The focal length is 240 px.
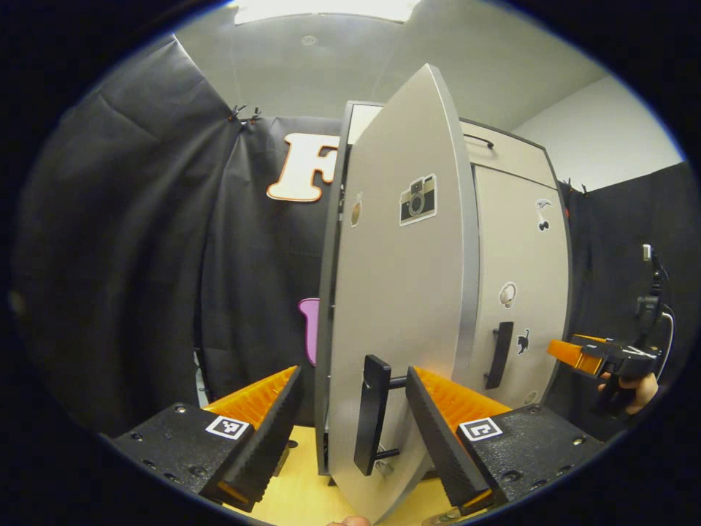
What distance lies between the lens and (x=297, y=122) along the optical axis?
0.68 metres

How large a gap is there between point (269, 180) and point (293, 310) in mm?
444

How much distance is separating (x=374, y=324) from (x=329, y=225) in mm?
186

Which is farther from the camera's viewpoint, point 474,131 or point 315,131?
point 315,131

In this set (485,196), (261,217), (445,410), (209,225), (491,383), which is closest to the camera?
(445,410)

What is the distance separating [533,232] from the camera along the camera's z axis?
349mm

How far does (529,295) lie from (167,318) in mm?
770

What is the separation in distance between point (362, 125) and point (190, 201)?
445 mm

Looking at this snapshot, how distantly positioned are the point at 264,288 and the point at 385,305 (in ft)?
1.67

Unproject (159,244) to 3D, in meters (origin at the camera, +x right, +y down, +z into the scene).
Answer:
(-0.418, -0.048, 0.381)

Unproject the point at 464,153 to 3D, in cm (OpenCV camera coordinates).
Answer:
(7.8, -8.7, 13.1)

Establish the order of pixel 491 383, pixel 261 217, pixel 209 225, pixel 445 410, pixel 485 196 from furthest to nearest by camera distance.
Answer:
pixel 261 217 > pixel 209 225 > pixel 485 196 > pixel 491 383 > pixel 445 410

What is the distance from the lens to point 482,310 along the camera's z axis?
1.090 ft

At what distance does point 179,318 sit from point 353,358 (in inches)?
18.57

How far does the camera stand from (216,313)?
21.90 inches

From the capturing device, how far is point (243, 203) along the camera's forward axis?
2.039 ft

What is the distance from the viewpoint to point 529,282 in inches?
13.27

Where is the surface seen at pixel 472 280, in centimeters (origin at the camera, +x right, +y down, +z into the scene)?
(6.8, 1.1, 11.8)

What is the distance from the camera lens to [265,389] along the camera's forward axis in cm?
10.2

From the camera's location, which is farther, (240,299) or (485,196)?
(240,299)

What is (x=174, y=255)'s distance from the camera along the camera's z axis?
16.93 inches

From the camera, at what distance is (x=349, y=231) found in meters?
0.30
